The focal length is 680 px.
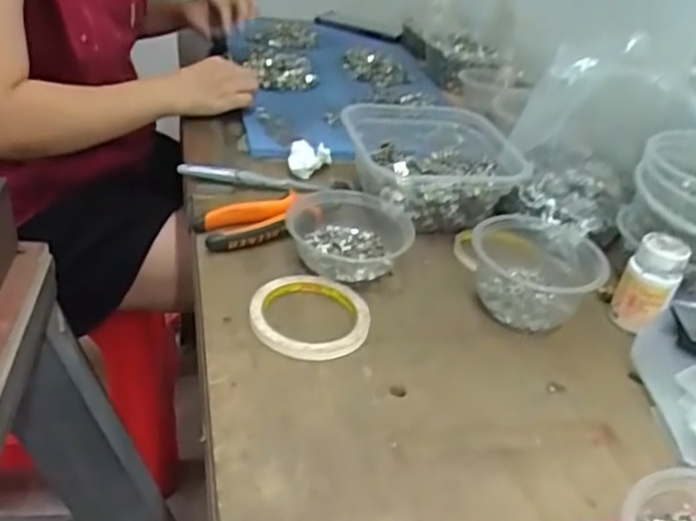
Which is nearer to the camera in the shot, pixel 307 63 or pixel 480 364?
pixel 480 364

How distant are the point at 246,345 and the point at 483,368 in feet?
0.624

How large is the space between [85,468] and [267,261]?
1.424 ft

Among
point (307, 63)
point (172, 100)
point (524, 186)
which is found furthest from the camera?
point (307, 63)

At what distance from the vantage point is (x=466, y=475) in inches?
17.70

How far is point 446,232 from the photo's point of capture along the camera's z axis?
27.56 inches

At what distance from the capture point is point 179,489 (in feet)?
3.909

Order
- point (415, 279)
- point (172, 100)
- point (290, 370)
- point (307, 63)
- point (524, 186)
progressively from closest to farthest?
point (290, 370)
point (415, 279)
point (524, 186)
point (172, 100)
point (307, 63)

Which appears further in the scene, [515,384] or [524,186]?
[524,186]

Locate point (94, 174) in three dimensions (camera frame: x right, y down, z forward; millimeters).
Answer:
(-361, -123, 967)

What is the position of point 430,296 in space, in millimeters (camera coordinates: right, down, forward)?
(73, 32, 605)

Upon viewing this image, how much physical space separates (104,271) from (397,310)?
0.558 m

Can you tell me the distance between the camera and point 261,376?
50.3 centimetres

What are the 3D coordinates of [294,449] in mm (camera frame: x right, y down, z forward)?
(-35, 126, 451)

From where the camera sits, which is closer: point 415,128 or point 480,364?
point 480,364

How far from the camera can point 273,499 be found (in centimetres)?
41.8

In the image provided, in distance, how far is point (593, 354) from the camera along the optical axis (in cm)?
57.4

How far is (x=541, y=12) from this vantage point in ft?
4.116

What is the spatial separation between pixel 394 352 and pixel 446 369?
0.144 feet

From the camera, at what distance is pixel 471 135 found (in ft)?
2.603

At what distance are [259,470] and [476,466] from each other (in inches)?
5.75

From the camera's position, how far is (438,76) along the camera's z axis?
102.4 cm

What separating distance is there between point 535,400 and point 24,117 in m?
0.623
